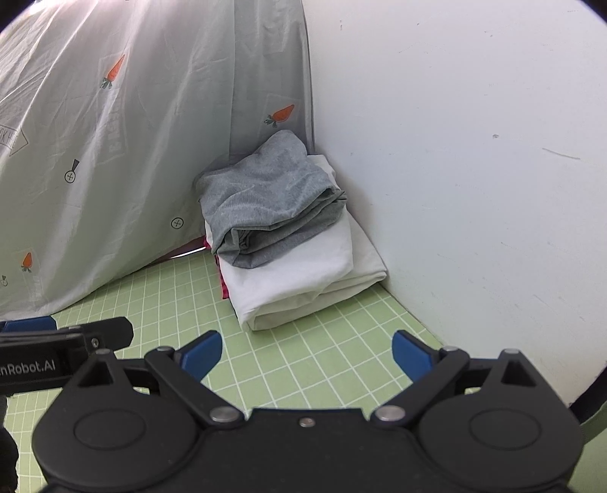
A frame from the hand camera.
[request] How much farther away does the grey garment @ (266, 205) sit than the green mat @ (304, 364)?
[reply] The gap is 2.3 inches.
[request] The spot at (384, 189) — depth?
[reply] Approximately 15.9 inches.
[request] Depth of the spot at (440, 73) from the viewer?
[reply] About 8.8 inches.
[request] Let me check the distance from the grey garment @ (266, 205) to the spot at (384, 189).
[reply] They're about 7.3 inches apart.
